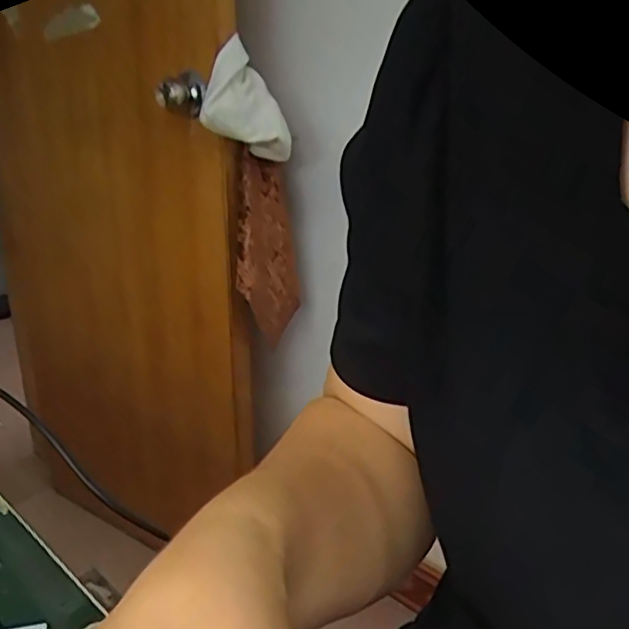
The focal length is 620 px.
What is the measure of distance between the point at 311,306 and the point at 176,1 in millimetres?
565

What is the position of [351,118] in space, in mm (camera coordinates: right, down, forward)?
(69, -368, 1157)

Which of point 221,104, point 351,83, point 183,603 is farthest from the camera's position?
point 351,83

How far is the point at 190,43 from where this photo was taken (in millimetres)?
1000

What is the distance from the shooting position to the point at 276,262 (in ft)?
3.65

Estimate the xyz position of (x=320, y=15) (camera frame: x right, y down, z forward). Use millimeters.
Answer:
(10, -522, 1077)

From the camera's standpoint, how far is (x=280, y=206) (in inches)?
43.24

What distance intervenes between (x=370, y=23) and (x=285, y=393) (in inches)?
27.66

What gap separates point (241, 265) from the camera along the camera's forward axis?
102.3 cm

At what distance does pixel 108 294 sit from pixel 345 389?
1022 mm

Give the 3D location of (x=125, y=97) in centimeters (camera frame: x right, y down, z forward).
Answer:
(-34.4, -39.3, 112.2)

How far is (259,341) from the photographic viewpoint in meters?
1.12

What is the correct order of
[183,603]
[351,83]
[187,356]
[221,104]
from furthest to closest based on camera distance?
[187,356] → [351,83] → [221,104] → [183,603]

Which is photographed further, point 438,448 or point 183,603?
point 438,448

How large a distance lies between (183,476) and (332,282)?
47.4 centimetres

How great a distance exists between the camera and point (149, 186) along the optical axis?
1.22 m

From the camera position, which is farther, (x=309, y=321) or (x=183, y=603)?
(x=309, y=321)

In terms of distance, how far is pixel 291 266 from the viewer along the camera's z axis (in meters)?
1.14

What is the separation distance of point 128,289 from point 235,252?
322 millimetres

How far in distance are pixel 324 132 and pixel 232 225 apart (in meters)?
0.27

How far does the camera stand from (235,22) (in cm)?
95.7

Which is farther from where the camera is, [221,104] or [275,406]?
[275,406]

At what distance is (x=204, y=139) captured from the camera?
1077 millimetres
